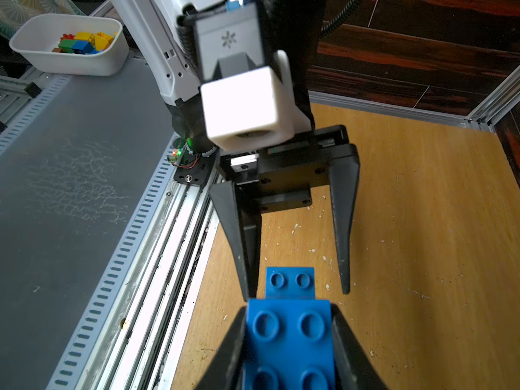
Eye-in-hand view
To be level with the blue brick at (289, 280), the gripper must still advance 1 cm.
For pointing at the blue brick at (289, 280), the required shift in the wrist image is up.
